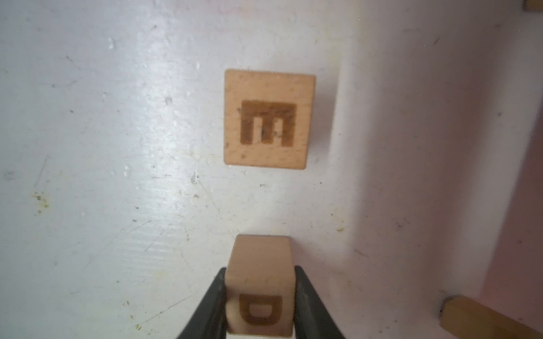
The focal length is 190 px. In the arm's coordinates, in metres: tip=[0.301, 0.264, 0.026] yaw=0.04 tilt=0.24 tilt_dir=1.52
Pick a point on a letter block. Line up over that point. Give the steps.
Letter block: pixel (259, 276)
Spot straight below the gripper: (264, 277)
Error right in the picture ≈ -0.002 m
Error up in the picture ≈ 0.013 m
Picture right, in the arm's axes = (cos(yaw), sin(yaw)) = (cos(0.04), sin(0.04)) = (0.999, 0.040)
Picture up, in the arm's axes = (-sin(yaw), cos(yaw)) = (-0.040, 0.999)
Move = error right × picture right + error up × picture up = -0.002 × (0.999, 0.040) + 0.013 × (-0.040, 0.999) = (-0.003, 0.013) m
New position = tip + move = (0.301, 0.264) + (-0.003, 0.013) = (0.298, 0.277) m
Distance to move = √((-0.003)² + 0.013²) = 0.013 m
Lined up before the move (within 0.02 m)? 0.013 < 0.02, so yes
